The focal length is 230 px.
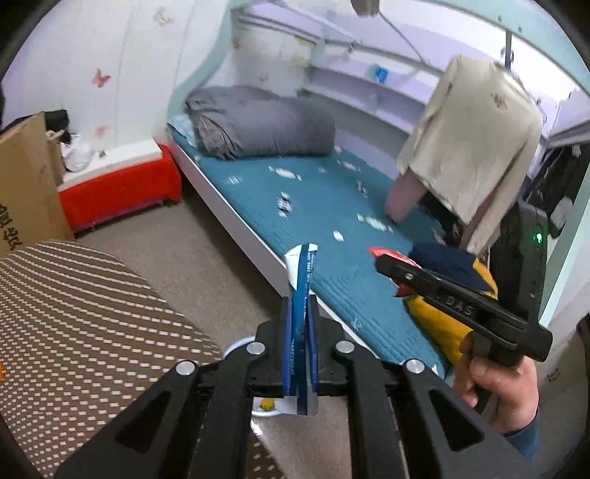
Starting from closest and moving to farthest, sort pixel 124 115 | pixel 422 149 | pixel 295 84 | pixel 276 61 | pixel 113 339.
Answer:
pixel 113 339
pixel 422 149
pixel 124 115
pixel 276 61
pixel 295 84

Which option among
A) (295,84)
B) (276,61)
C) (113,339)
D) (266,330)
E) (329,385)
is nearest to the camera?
(329,385)

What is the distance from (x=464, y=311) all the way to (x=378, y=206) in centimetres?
108.5

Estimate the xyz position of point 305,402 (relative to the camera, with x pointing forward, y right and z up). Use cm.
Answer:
(8.7, 0.4, -7.3)

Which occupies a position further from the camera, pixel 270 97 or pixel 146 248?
pixel 270 97

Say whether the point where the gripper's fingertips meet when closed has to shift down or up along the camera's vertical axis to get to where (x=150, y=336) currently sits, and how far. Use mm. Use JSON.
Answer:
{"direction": "down", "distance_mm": 52}

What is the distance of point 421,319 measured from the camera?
1.900ft

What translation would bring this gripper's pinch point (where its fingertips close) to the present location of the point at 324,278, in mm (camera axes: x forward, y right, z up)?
(531, 82, -63)

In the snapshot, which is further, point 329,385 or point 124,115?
point 124,115

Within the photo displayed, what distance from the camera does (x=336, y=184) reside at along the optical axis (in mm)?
1183

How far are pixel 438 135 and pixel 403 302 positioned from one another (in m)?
0.585

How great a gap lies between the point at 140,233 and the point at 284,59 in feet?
5.604

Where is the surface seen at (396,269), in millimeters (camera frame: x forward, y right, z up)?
(179, 85, -21)

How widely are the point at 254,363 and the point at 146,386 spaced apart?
0.504 feet

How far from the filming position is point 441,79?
0.505 metres

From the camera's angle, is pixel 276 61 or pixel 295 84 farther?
pixel 295 84

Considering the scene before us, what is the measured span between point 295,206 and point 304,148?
587 millimetres

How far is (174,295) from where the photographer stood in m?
0.935

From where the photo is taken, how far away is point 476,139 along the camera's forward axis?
50.5cm

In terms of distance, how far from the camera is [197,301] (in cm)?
95.3

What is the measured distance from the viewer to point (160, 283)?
0.950 m

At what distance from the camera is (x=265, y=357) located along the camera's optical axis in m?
0.078

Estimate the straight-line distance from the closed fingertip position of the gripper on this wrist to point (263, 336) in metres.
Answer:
0.041

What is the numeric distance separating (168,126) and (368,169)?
4.792 feet

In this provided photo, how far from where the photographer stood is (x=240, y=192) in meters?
0.892

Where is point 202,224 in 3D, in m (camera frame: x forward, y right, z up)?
(1.311, -0.577, 0.133)

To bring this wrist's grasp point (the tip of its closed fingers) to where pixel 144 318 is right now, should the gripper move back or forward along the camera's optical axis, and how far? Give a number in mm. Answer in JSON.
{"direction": "forward", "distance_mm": 50}
